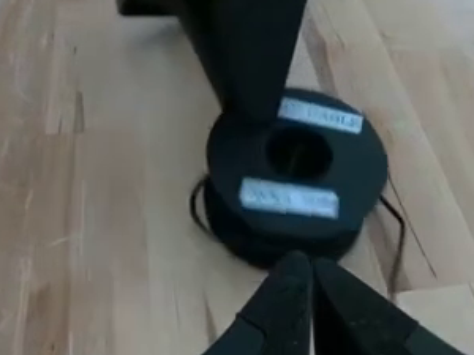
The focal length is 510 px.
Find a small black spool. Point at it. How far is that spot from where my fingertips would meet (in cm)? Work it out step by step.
Where the fingertips would meet: at (312, 276), depth ≈ 10.9 cm
Small black spool: at (312, 160), depth ≈ 20.1 cm
Forward = object depth - fingertip depth = 20.1 - 10.9 = 9.2 cm
Right of the fingertips ≈ 0.9 cm
Down from the fingertips ≈ -3.0 cm
Distance = √(forward² + right² + down²) = √(9.2² + 0.9² + (-3.0)²) = 9.7 cm
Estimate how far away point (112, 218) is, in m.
0.208
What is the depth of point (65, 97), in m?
0.246
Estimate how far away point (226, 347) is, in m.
0.066
